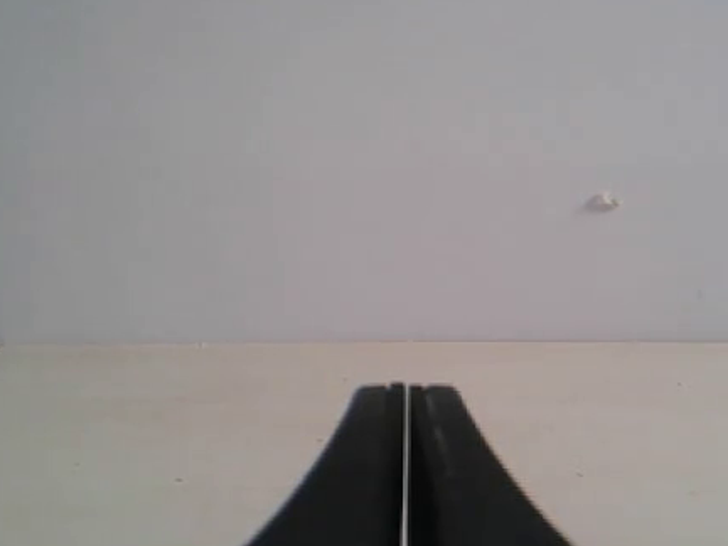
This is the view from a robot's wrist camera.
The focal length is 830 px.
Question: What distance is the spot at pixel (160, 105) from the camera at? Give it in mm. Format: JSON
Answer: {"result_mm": 643}

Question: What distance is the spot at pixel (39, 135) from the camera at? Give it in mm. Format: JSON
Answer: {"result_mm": 660}

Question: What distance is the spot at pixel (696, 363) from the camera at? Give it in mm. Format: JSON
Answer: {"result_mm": 662}

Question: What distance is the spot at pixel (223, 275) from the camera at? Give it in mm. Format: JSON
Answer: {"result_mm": 701}

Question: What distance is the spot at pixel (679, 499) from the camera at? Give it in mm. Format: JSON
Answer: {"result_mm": 500}

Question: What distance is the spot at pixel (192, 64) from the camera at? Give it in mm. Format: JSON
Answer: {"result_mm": 629}

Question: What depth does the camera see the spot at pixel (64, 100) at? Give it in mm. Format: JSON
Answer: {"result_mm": 647}

